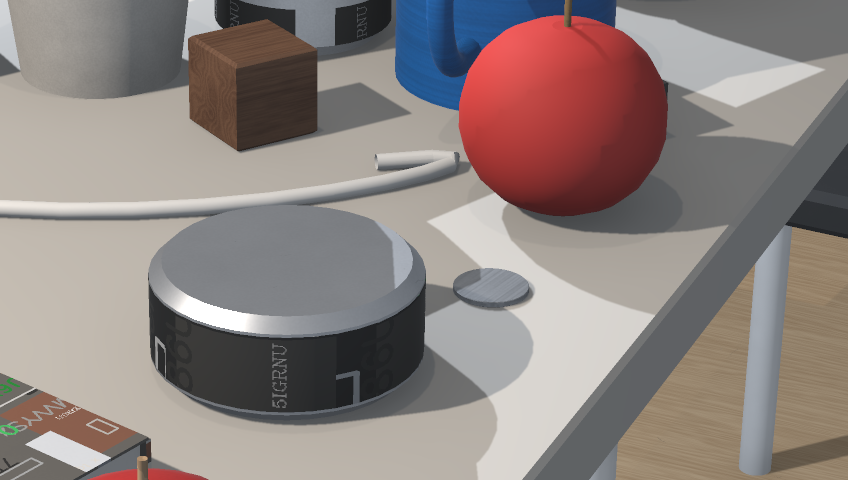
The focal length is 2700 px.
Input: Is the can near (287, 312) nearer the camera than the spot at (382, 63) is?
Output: Yes.
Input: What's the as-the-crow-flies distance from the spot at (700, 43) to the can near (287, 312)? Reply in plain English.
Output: 34.7 cm or so.
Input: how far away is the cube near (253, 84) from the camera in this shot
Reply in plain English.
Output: About 97.3 cm from the camera.
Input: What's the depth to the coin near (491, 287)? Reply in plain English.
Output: The coin near (491, 287) sits about 88.3 cm away.
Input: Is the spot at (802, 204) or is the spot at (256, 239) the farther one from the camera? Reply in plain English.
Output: The spot at (802, 204), I'd say.
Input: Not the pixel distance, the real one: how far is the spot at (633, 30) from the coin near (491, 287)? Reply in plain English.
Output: About 24.7 cm, straight-line.
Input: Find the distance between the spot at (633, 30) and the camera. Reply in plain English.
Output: Looks like 109.9 cm.
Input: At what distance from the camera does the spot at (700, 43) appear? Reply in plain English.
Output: It's 108.8 cm away.
